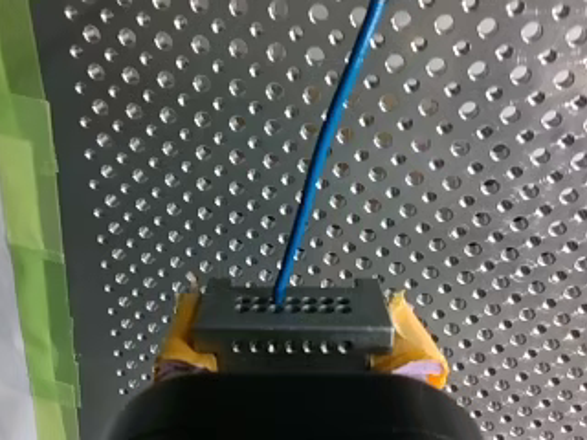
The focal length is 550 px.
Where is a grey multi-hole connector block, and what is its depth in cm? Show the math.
Location: (329, 325)
Endpoints: (195, 321), (389, 321)
Size in the image = 389 - 195 = 194 px
Actual size ≈ 4.0 cm
Depth = focal length * actual size / size in the image = 550 * 4.0 / 194 = 11.3 cm
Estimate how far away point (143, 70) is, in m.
0.298
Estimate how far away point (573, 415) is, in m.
0.367
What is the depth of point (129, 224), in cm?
35.2
